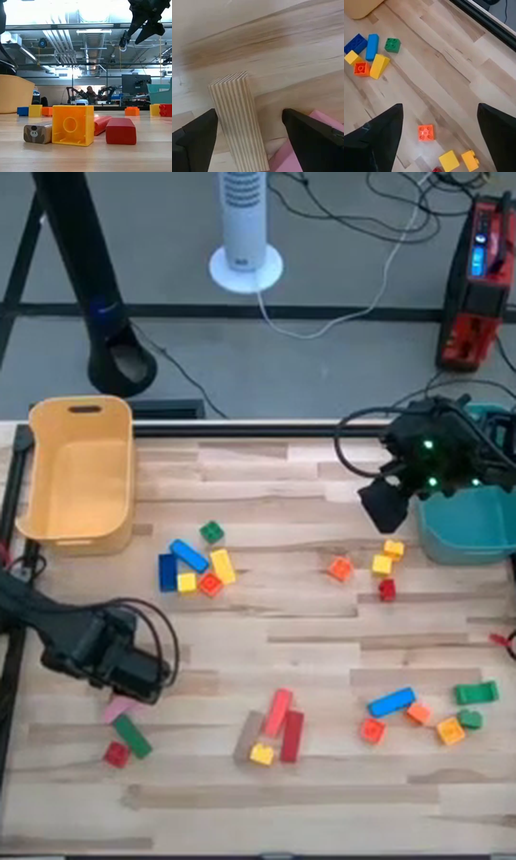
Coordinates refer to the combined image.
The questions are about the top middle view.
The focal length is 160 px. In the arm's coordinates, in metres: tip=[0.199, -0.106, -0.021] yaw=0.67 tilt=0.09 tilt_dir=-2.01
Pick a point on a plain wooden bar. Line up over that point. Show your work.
Plain wooden bar: pixel (237, 121)
Going straight down, the gripper lands at: (252, 114)
Error right in the image: about -0.010 m
Error up in the image: about 0.002 m
Image right, in the arm's axes = (cos(yaw), sin(yaw)) = (cos(0.67), sin(0.67)) = (0.784, 0.621)
Image up, in the arm's axes = (-sin(yaw), cos(yaw)) = (-0.621, 0.784)
Move = error right * image right + error up * image up = -0.010 * (0.784, 0.621) + 0.002 * (-0.621, 0.784) = (-0.009, -0.005) m
Goal = tip + move = (0.199, -0.106) + (-0.009, -0.005) = (0.190, -0.111) m
Length of the move = sqrt((-0.009)^2 + (-0.005)^2) = 0.010 m
Lined up to begin with (within 0.02 m)? 0.010 < 0.02, so yes
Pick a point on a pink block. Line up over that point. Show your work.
Pink block: pixel (288, 161)
Going straight down, the gripper lands at: (252, 114)
Error right in the image: about 0.025 m
Error up in the image: about -0.026 m
Image right, in the arm's axes = (cos(yaw), sin(yaw)) = (cos(0.67), sin(0.67)) = (0.784, 0.621)
Image up, in the arm's axes = (-sin(yaw), cos(yaw)) = (-0.621, 0.784)
Move = error right * image right + error up * image up = 0.025 * (0.784, 0.621) + (-0.026) * (-0.621, 0.784) = (0.036, -0.005) m
Goal = tip + move = (0.199, -0.106) + (0.036, -0.005) = (0.235, -0.111) m
Length of the move = sqrt(0.036^2 + (-0.005)^2) = 0.036 m
Lined up to begin with (within 0.02 m)? 0.036 >= 0.02, so no
